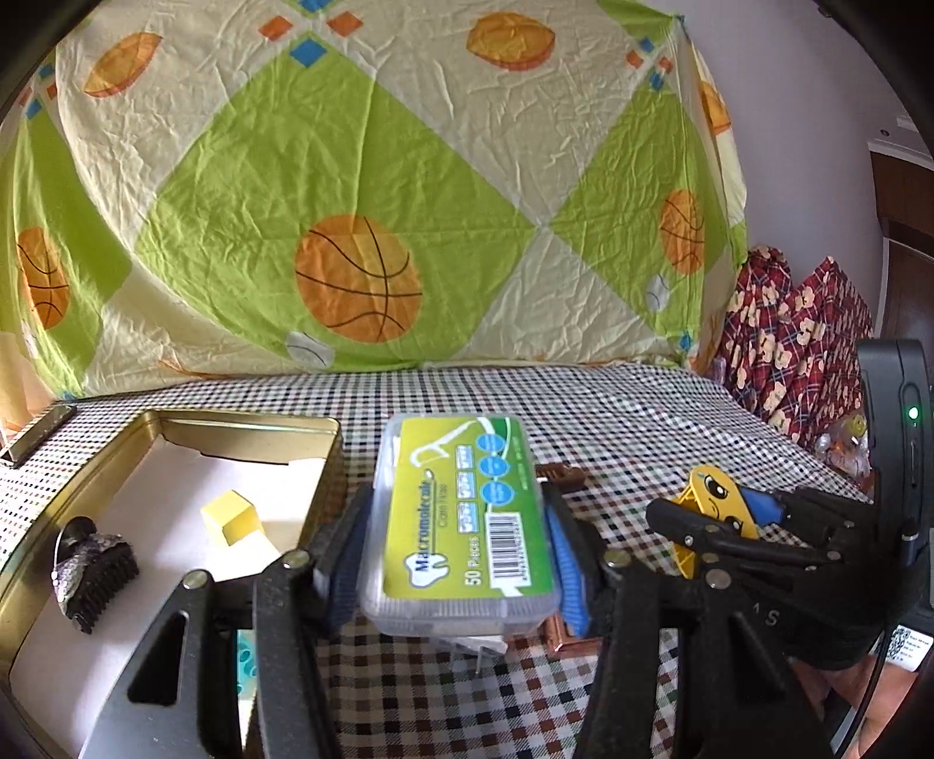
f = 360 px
Q1. check: width of the green label at 465,533 < 7 centimeters?
A1. Yes

Q2. the green label at 465,533 vs the yellow cube at 232,517, which is further away
A2. The yellow cube

